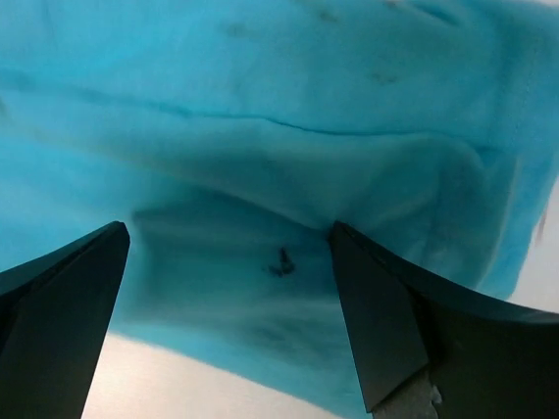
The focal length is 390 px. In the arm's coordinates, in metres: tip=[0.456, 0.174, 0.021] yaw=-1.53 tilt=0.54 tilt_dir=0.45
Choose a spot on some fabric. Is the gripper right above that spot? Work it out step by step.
Fabric: at (227, 111)
Spot straight below the gripper: (232, 226)
Offset right in the image ~ -0.002 m
Offset up in the image ~ 0.046 m
Image right, in the arm's axes = (cos(yaw), sin(yaw)) = (cos(-1.53), sin(-1.53)) = (0.041, -0.999)
Image up, in the arm's axes = (-sin(yaw), cos(yaw)) = (0.999, 0.041)
Move = offset right * image right + offset up * image up = -0.002 * (0.041, -0.999) + 0.046 * (0.999, 0.041) = (0.046, 0.004) m
Target = tip + move = (0.456, 0.174) + (0.046, 0.004) = (0.502, 0.178) m
Length of the move = sqrt(0.046**2 + 0.004**2) = 0.046 m
Lined up (within 0.02 m)? 0.046 >= 0.02, so no
